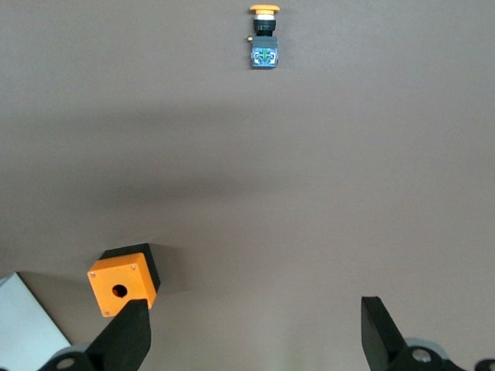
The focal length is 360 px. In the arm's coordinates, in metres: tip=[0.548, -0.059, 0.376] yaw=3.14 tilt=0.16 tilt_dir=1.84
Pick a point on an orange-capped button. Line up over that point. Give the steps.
Orange-capped button: at (265, 37)
Going straight down, the gripper lands at: (257, 145)
Offset right in the picture ≈ 0.014 m
Offset up in the picture ≈ 0.146 m
Picture right, in the arm's axes = (cos(yaw), sin(yaw)) = (cos(3.14), sin(3.14)) = (-1.000, 0.002)
Picture up, in the arm's axes = (-sin(yaw), cos(yaw)) = (-0.002, -1.000)
Move = offset right · picture right + offset up · picture up = 0.014 · (-1.000, 0.002) + 0.146 · (-0.002, -1.000) = (-0.014, -0.146) m
New position = tip + move = (0.548, -0.059) + (-0.014, -0.146) = (0.534, -0.205) m
Distance to move = √((-0.014)² + (-0.146)²) = 0.147 m
Lined up before the move (within 0.02 m)? 0.147 ≥ 0.02, so no
